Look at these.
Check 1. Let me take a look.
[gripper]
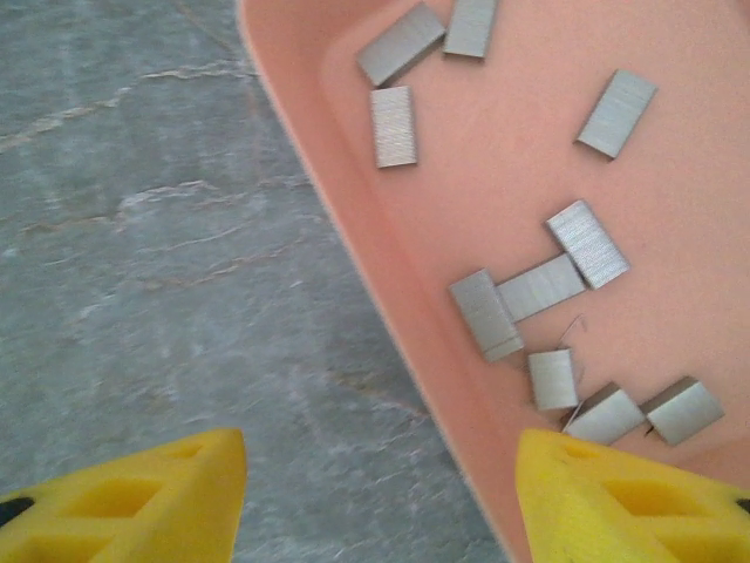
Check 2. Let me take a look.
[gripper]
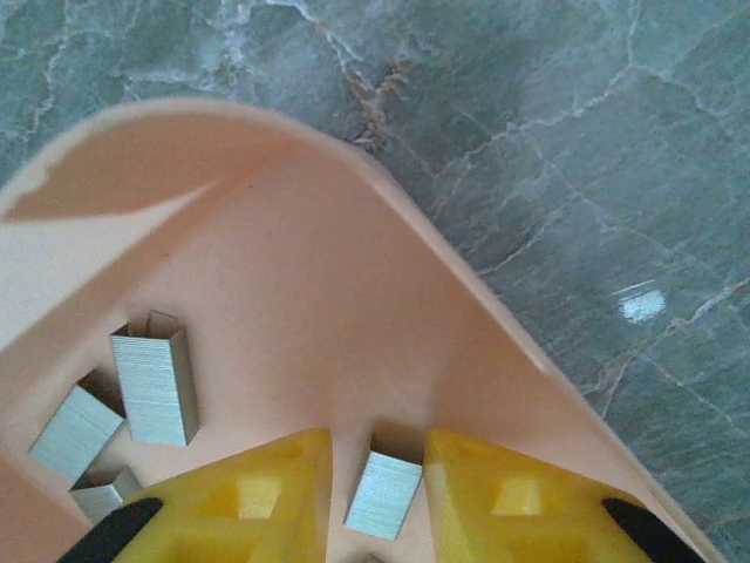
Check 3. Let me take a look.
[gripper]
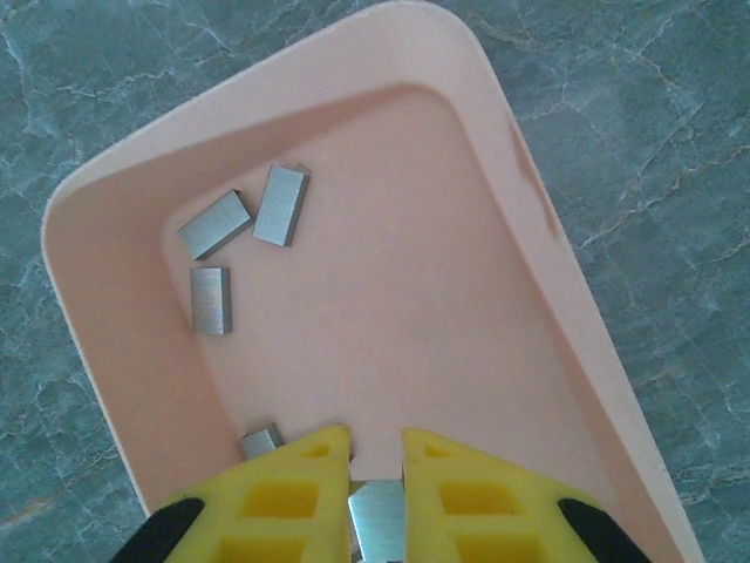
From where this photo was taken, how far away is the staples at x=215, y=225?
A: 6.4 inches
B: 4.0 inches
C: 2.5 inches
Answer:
A
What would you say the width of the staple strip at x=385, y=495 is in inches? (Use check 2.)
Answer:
0.5 inches.
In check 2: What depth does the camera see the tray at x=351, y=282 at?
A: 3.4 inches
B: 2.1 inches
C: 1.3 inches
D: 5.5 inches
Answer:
A
